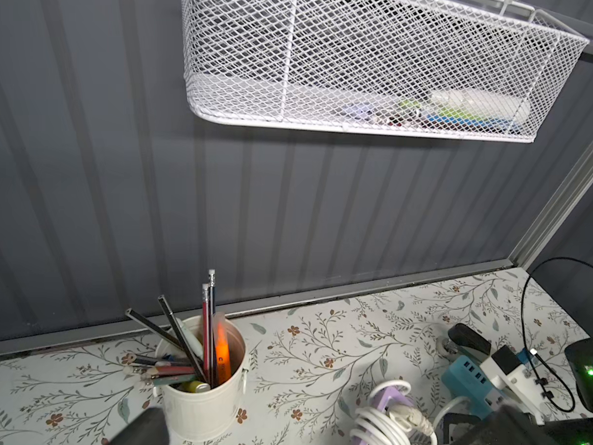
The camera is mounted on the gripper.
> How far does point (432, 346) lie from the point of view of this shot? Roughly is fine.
About 22 inches from the camera.
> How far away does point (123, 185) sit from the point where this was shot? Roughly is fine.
The camera is 16 inches from point (123, 185).
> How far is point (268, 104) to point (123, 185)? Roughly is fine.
I get 9 inches.
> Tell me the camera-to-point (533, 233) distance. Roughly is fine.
Roughly 29 inches.
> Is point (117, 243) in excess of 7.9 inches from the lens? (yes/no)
Yes
